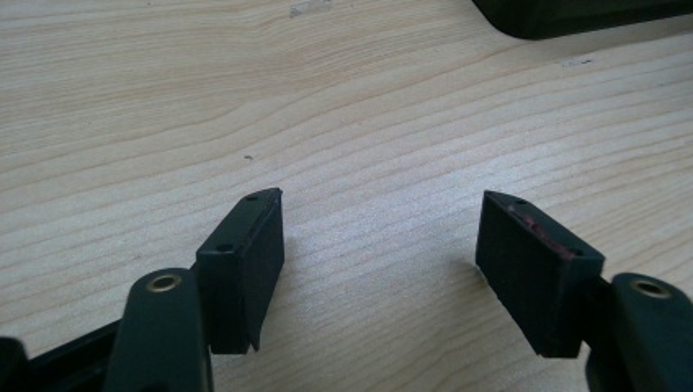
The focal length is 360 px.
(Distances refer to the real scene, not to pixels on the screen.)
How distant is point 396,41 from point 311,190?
3.48 inches

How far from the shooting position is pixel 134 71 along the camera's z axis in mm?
148

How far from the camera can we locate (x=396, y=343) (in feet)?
0.333

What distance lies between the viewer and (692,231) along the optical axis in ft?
0.403

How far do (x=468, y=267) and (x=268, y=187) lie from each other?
2.83 inches

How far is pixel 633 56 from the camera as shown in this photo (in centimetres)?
16.8

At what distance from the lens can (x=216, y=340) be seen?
2.65 inches

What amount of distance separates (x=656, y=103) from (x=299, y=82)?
0.507ft

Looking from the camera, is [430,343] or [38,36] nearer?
[430,343]

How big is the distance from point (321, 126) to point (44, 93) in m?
0.111

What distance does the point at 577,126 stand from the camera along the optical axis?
0.145 m

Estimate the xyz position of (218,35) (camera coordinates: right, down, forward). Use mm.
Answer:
(-59, -74, 162)

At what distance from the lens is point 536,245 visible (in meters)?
0.071

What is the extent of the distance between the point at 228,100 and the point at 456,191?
0.315ft

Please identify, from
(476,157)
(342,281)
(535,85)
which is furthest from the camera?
(535,85)

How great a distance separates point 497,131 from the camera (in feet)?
0.464

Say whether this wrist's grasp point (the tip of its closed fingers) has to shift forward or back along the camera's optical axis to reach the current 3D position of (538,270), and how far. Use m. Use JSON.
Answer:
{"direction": "back", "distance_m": 0.043}

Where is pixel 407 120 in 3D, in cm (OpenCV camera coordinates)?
(2.4, -3.1, 14.2)

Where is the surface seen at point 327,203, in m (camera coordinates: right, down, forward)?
(-0.007, 0.002, 0.122)

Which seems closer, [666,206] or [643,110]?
[666,206]

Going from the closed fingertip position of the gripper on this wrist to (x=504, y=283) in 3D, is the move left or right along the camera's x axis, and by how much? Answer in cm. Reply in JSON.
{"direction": "right", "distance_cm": 2.8}

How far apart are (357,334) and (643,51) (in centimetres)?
19.0

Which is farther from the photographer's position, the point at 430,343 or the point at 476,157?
the point at 476,157

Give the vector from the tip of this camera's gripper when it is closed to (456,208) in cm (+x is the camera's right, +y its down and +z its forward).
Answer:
(2.9, -0.3, 1.0)

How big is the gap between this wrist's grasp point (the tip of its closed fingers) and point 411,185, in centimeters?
2.2

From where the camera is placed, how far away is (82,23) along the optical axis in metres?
0.161

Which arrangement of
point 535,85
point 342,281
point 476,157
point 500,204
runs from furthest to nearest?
point 535,85, point 476,157, point 342,281, point 500,204
